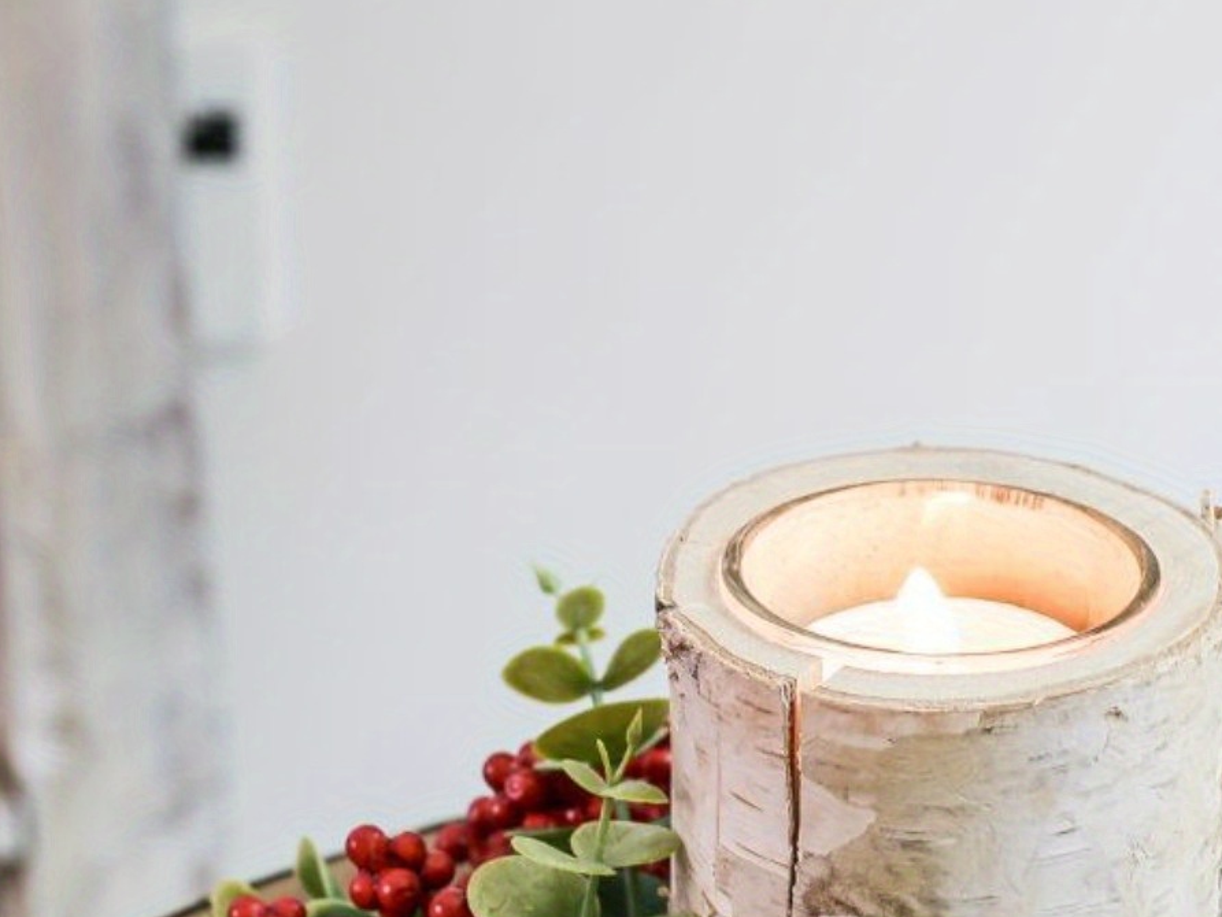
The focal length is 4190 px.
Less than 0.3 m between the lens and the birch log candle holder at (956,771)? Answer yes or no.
no
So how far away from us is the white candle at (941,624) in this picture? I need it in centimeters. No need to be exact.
71
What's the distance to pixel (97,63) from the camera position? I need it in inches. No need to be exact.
40
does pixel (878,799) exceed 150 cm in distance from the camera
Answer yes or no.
no
